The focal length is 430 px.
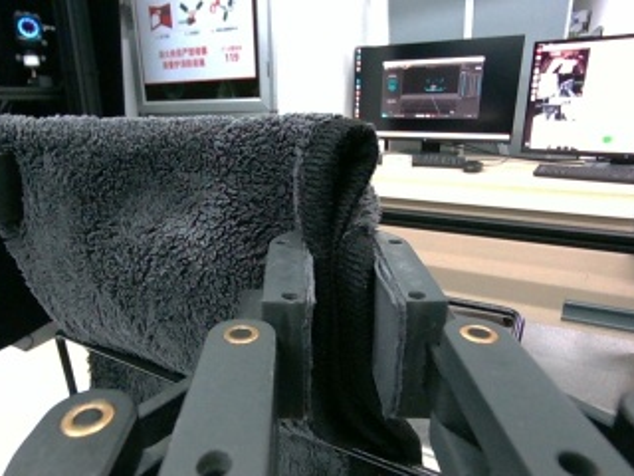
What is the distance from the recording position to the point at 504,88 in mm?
1529

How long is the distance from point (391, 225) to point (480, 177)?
44.0cm

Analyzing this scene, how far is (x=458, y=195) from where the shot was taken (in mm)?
1282

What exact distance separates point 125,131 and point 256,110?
142.1cm

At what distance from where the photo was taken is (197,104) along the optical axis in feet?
5.19

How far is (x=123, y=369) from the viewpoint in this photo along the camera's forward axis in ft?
0.54

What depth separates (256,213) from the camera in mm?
103

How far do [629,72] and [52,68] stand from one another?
1.82 meters

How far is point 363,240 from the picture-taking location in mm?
96

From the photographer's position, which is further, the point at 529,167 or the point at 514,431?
the point at 529,167

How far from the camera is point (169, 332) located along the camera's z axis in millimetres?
124

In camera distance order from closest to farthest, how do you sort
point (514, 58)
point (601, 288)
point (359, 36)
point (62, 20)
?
point (601, 288)
point (62, 20)
point (514, 58)
point (359, 36)

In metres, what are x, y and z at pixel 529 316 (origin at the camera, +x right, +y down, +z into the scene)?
(0.644, 0.238, 1.330)

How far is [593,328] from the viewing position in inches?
49.49

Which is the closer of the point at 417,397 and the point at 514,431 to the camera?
the point at 514,431

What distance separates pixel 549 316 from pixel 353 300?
1407 millimetres

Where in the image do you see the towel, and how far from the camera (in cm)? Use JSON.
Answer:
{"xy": [177, 238], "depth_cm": 11.7}

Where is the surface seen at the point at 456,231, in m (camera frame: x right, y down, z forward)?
(0.322, -0.016, 1.011)
